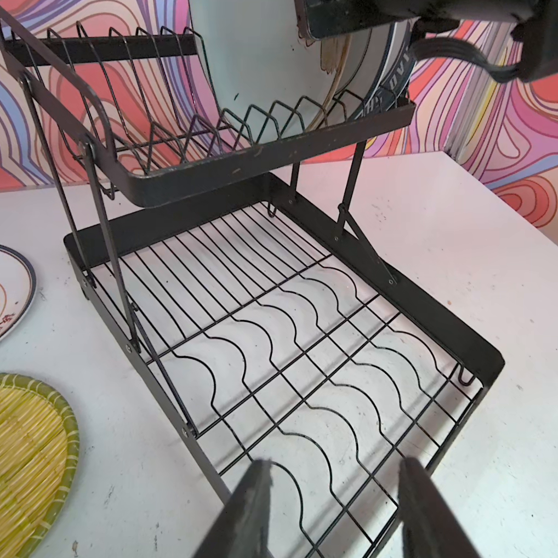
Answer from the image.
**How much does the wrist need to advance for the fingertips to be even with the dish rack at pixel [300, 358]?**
26.3 cm from the fingertips.

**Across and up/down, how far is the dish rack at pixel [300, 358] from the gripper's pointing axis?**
You'd move 3.4 cm left and 17.4 cm down.

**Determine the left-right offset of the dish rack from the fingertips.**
Best guess: 3.4 cm left.

